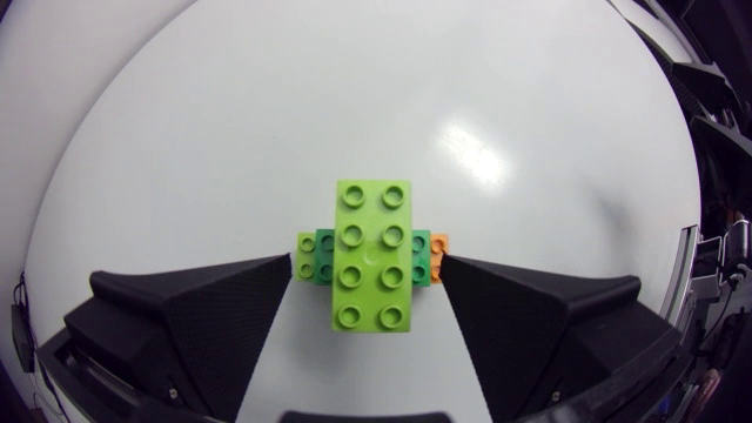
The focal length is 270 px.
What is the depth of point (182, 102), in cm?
24.3
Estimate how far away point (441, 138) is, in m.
0.218
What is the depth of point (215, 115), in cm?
23.4
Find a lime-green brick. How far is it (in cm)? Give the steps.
Pixel: (374, 299)
Edges: (333, 255), (411, 256)
Size in the image = sqrt((411 - 333)^2 + (256 - 255)^2) = 78 px
True size: about 3.0 cm
Depth = focal length * true size / size in the image = 270 * 3.0 / 78 = 10.4 cm
